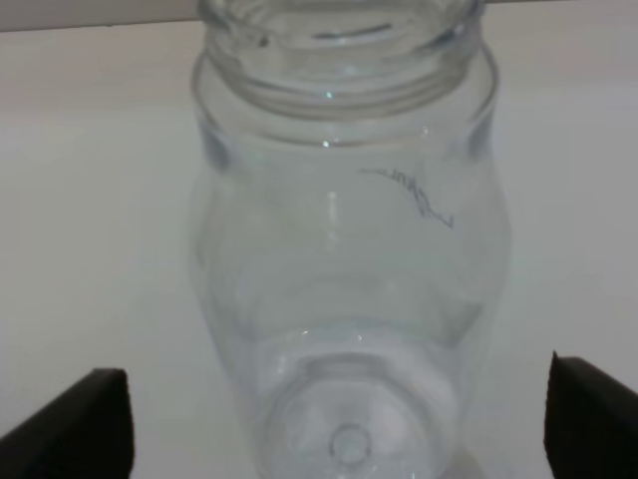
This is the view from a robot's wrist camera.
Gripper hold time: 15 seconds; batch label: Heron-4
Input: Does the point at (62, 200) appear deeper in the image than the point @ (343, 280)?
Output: yes
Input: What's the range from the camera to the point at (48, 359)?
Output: ~225 mm
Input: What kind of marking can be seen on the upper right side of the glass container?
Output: It has a thin, dark squiggle that looks like handwriting.
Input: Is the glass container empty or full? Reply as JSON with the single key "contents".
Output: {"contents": "empty"}
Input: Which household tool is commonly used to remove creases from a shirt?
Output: An iron
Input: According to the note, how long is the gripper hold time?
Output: 15 seconds
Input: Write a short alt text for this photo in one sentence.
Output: A clear glass container stands on a pale surface, with dark gripper fingers at the lower left and right edges.
